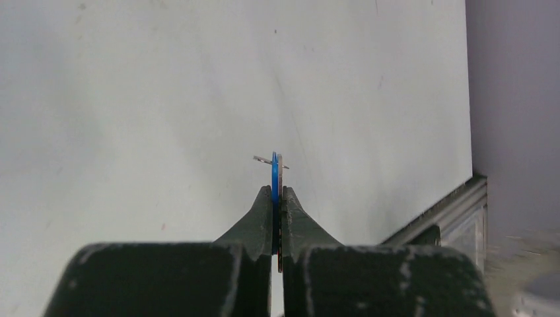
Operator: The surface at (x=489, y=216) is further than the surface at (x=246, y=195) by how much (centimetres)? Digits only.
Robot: 34.8
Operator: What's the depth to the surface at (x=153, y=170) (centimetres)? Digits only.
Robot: 29.6
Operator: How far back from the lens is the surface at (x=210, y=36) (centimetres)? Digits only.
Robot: 30.7
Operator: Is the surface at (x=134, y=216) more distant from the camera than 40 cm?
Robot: No
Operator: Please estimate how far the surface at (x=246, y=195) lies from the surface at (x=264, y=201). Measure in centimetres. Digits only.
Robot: 24.1
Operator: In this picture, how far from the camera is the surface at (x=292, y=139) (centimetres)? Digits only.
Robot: 38.1
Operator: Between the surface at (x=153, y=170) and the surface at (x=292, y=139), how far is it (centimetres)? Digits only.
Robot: 17.5
